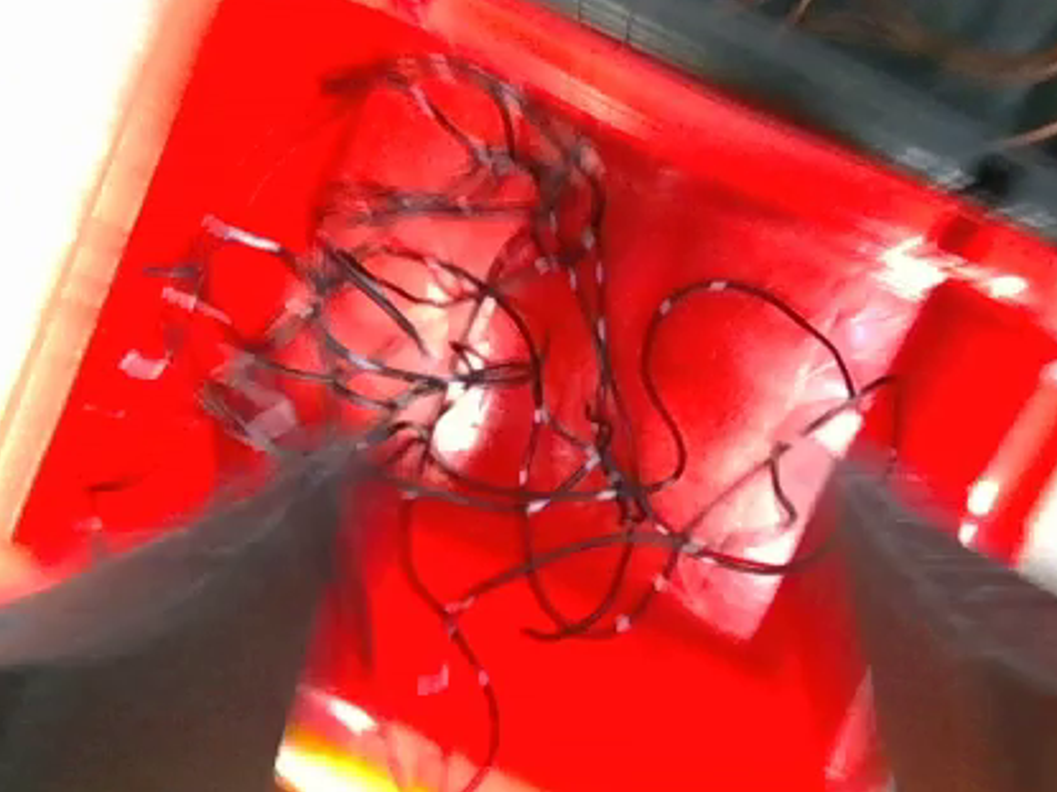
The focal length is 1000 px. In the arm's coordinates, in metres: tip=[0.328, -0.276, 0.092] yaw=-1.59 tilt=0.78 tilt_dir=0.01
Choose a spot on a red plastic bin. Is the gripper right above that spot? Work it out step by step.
Red plastic bin: at (691, 734)
Going straight down, the gripper lands at: (614, 377)
Offset right in the image: about 0.017 m
Offset up in the image: about -0.066 m
Image right, in the arm's axes = (cos(yaw), sin(yaw)) = (cos(-1.59), sin(-1.59)) = (-0.019, -1.000)
Image up, in the arm's axes = (-sin(yaw), cos(yaw)) = (1.000, -0.019)
Move = offset right * image right + offset up * image up = 0.017 * (-0.019, -1.000) + (-0.066) * (1.000, -0.019) = (-0.066, -0.016) m
Target = tip + move = (0.328, -0.276) + (-0.066, -0.016) = (0.262, -0.292) m
Length of the move = sqrt((-0.066)^2 + (-0.016)^2) = 0.068 m
Lined up (within 0.02 m)? 0.068 >= 0.02, so no
